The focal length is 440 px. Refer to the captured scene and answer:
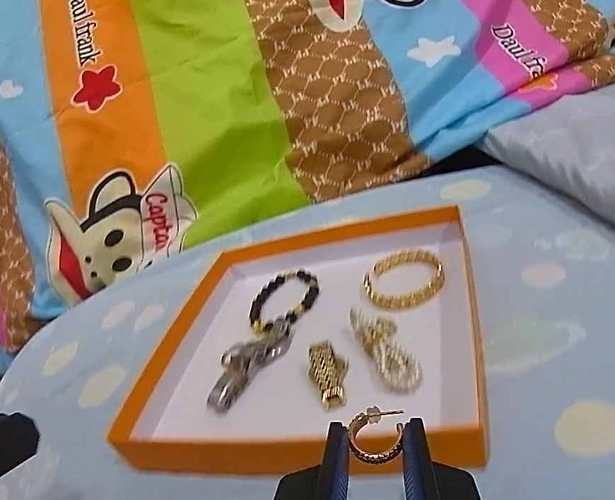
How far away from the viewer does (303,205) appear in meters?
0.479

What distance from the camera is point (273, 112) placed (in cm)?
50.4

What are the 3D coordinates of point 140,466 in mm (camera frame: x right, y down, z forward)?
(-104, 122, 224)

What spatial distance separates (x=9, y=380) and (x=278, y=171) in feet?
1.309

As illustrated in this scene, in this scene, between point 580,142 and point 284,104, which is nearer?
point 580,142

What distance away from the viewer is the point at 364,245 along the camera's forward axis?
0.345 metres

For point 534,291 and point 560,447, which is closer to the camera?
point 560,447

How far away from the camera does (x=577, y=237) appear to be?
27.7cm

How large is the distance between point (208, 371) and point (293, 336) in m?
0.065

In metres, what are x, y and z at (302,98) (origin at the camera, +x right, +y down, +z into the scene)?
(-0.011, -0.184, 0.511)

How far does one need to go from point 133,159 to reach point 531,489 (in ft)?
1.693

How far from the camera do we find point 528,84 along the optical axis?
47.0cm

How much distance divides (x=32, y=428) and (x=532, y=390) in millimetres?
231

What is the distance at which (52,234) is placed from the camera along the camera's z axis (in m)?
0.497

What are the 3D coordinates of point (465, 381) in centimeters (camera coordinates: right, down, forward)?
(8.0, 6.6, 20.4)

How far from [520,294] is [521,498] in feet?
0.457

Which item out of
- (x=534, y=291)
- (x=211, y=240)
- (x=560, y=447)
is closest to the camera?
(x=560, y=447)

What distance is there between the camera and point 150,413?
0.837 ft

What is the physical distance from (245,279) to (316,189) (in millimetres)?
149

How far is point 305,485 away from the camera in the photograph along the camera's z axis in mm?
83

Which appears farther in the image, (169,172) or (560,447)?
(169,172)

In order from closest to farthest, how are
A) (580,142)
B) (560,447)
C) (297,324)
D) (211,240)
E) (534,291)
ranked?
(560,447)
(534,291)
(297,324)
(580,142)
(211,240)

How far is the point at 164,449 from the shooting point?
204 millimetres
